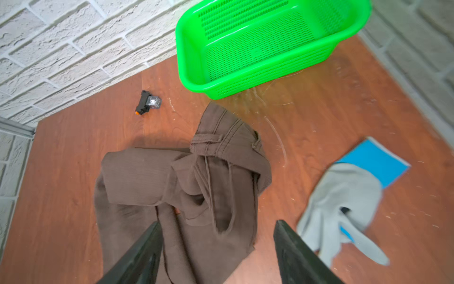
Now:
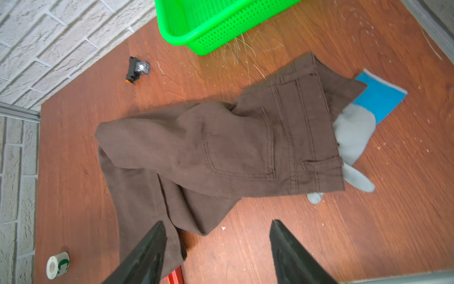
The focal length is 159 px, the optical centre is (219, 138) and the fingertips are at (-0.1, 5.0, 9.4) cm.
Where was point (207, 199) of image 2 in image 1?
[211, 252]
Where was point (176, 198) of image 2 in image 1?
[176, 249]
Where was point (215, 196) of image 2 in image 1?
[220, 250]
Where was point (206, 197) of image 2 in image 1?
[209, 250]
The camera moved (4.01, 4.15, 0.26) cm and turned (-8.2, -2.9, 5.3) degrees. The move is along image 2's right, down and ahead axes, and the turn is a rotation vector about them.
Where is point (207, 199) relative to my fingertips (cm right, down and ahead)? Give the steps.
In image 1: (211, 252)
Lens distortion: small, but non-square pixels can throw off triangulation
Depth ≈ 31.9 cm
Right of the camera ≈ -2.3 cm
Down from the camera ≈ 11.4 cm
Offset = (right, down, depth) - fingertips = (-2.3, 11.4, 31.9) - (-0.1, 5.0, 9.4) = (-2.2, 6.4, 22.5) cm
Would the fingertips close on that exact spot? no
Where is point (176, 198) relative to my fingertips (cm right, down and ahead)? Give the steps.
In image 1: (176, 249)
Lens distortion: small, but non-square pixels can throw off triangulation
Depth ≈ 33.5 cm
Right of the camera ≈ -9.0 cm
Down from the camera ≈ 11.8 cm
Offset = (right, down, depth) - fingertips = (-9.0, 11.8, 33.5) - (-0.1, 5.0, 9.4) = (-8.9, 6.8, 24.1) cm
Would the fingertips close on that exact spot? no
